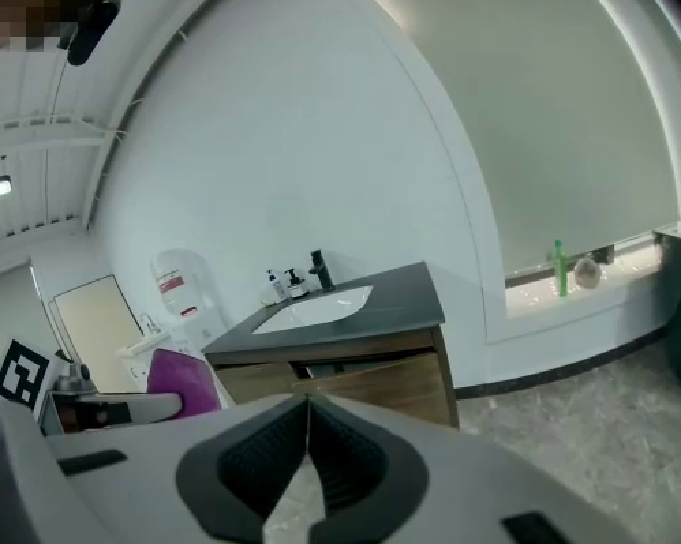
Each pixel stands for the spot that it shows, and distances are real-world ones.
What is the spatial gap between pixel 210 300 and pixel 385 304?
4.158 feet

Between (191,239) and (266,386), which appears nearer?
(266,386)

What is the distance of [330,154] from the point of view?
2.678 feet

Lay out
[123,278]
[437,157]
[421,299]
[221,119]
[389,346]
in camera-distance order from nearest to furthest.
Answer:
1. [389,346]
2. [421,299]
3. [437,157]
4. [221,119]
5. [123,278]

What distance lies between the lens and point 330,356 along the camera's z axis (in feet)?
1.589

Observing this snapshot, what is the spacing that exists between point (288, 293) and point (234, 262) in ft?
1.314

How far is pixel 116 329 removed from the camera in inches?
68.49

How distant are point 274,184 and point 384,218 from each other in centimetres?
52.8

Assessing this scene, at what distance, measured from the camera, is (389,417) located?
7.5cm

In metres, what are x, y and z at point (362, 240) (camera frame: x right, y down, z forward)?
(0.093, -0.133, 0.879)

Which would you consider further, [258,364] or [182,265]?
[182,265]

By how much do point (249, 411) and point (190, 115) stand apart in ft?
5.317

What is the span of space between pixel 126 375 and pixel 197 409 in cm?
322.2

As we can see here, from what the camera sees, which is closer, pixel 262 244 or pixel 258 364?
pixel 258 364

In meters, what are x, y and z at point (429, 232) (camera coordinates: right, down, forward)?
(0.348, -0.157, 0.796)

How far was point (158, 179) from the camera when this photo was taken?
1130 mm

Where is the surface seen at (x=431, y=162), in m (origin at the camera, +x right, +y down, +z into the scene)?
(0.351, -0.411, 0.727)

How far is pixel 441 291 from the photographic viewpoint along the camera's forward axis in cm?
83.6

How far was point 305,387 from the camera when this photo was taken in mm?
492

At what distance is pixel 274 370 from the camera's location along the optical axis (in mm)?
561

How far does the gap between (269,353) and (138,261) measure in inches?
82.45

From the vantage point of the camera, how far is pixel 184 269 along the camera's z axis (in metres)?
1.149

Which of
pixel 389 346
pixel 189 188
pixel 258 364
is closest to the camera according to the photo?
pixel 389 346
